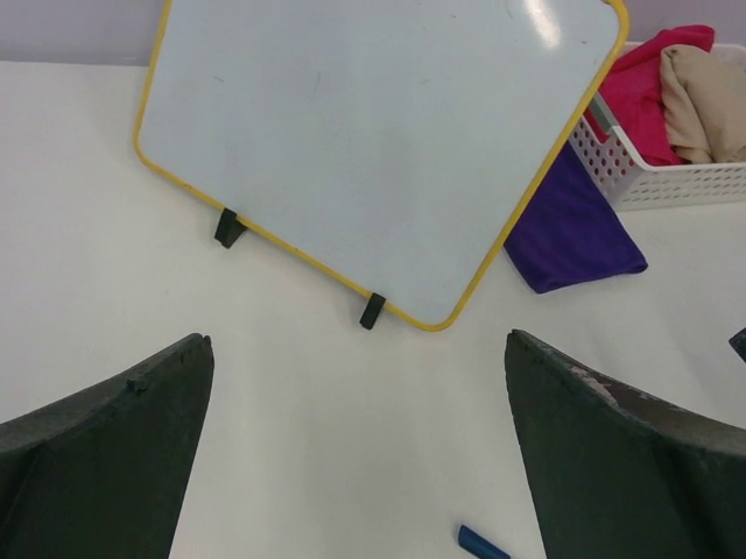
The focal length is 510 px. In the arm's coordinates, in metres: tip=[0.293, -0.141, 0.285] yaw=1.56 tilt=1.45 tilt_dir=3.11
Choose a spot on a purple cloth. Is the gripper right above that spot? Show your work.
Purple cloth: at (570, 247)
Where the gripper would land: (299, 499)
Offset right in the picture ~ 0.267 m
Offset up in the picture ~ 0.248 m
Picture right, in the arm's axes = (cos(yaw), sin(yaw)) = (cos(1.56), sin(1.56)) = (0.011, 1.000)
Picture up, in the arm's axes = (-sin(yaw), cos(yaw)) = (-1.000, 0.011)
Move = offset right * picture right + offset up * picture up = 0.267 * (0.011, 1.000) + 0.248 * (-1.000, 0.011) = (-0.245, 0.270) m
Goal = tip + move = (0.293, -0.141) + (-0.245, 0.270) = (0.048, 0.129) m
Distance to move = sqrt((-0.245)**2 + 0.270**2) = 0.365 m
Lined up (within 0.02 m)? 0.365 >= 0.02, so no
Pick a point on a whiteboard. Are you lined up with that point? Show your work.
Whiteboard: at (364, 121)
Where the gripper would land: (299, 499)
Offset right in the picture ~ 0.026 m
Offset up in the picture ~ 0.256 m
Picture right, in the arm's axes = (cos(yaw), sin(yaw)) = (cos(1.56), sin(1.56)) = (0.011, 1.000)
Picture up, in the arm's axes = (-sin(yaw), cos(yaw)) = (-1.000, 0.011)
Move = offset right * picture right + offset up * picture up = 0.026 * (0.011, 1.000) + 0.256 * (-1.000, 0.011) = (-0.256, 0.029) m
Goal = tip + move = (0.293, -0.141) + (-0.256, 0.029) = (0.037, -0.112) m
Distance to move = sqrt((-0.256)**2 + 0.029**2) = 0.258 m
Lined up (within 0.02 m)? 0.258 >= 0.02, so no
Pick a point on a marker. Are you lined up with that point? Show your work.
Marker: at (466, 536)
Where the gripper would land: (299, 499)
Offset right in the picture ~ 0.125 m
Offset up in the picture ~ -0.025 m
Picture right, in the arm's axes = (cos(yaw), sin(yaw)) = (cos(1.56), sin(1.56)) = (0.011, 1.000)
Picture up, in the arm's axes = (-sin(yaw), cos(yaw)) = (-1.000, 0.011)
Move = offset right * picture right + offset up * picture up = 0.125 * (0.011, 1.000) + (-0.025) * (-1.000, 0.011) = (0.026, 0.125) m
Goal = tip + move = (0.293, -0.141) + (0.026, 0.125) = (0.319, -0.016) m
Distance to move = sqrt(0.026**2 + 0.125**2) = 0.128 m
Lined up (within 0.02 m)? 0.128 >= 0.02, so no
